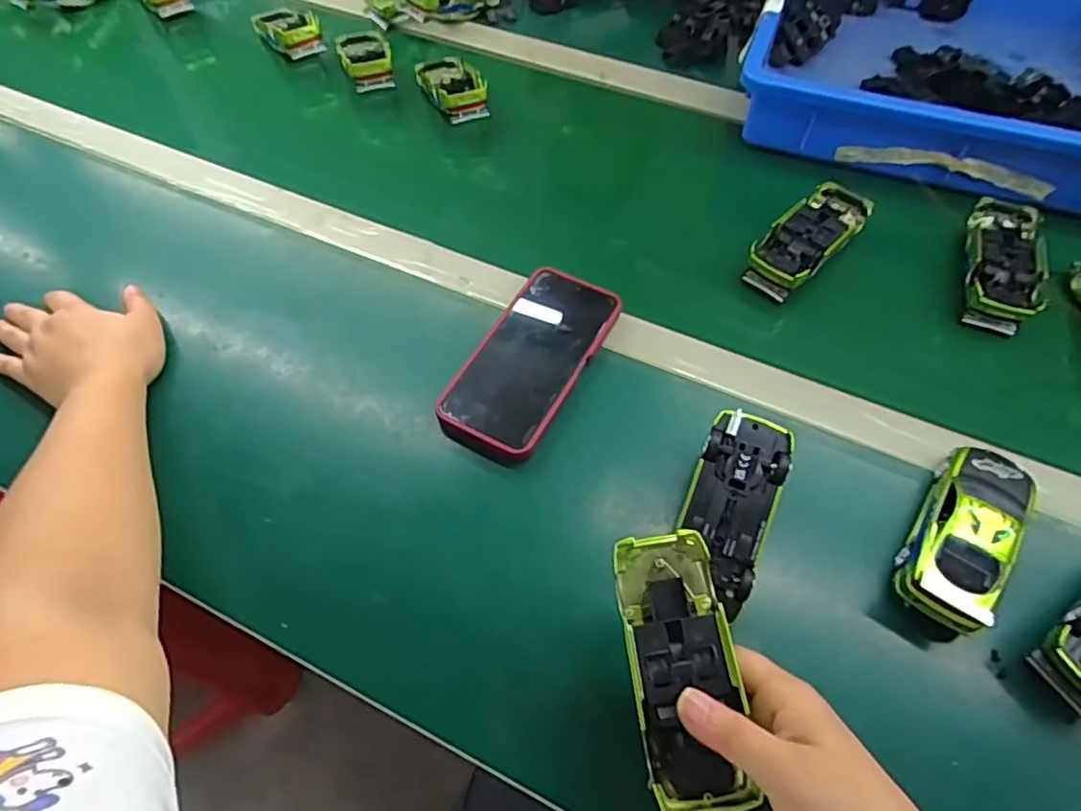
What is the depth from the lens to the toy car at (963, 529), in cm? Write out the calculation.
Edges: (1005, 457), (928, 618)
Physical size across the view ≈ 11.3 cm
Apparent size = √((1005 − 928)² + (618 − 457)²) = 178 px
Focal length ≈ 630 px
Depth = focal length × physical size ÷ apparent size = 630 × 11.3 ÷ 178 = 40.0 cm
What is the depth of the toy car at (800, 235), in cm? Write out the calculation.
Edges: (751, 287), (853, 192)
Physical size across the view ≈ 12.2 cm
Apparent size = √((853 − 751)² + (287 − 192)²) = 139 px
Depth = focal length × physical size ÷ apparent size = 630 × 12.2 ÷ 139 = 55.3 cm
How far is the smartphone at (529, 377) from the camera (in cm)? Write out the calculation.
Edges: (581, 279), (472, 449)
Physical size across the view ≈ 15.6 cm
Apparent size = √((581 − 472)² + (449 − 279)²) = 202 px
Depth = focal length × physical size ÷ apparent size = 630 × 15.6 ÷ 202 = 48.7 cm
